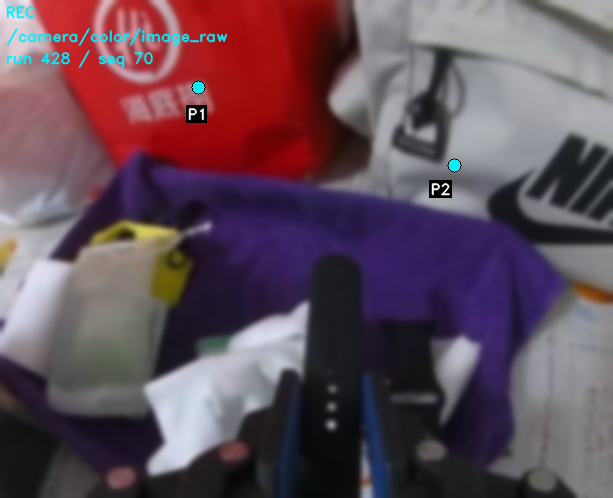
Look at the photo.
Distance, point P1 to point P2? 18.6 centimeters.
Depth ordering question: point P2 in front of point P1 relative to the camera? Yes.
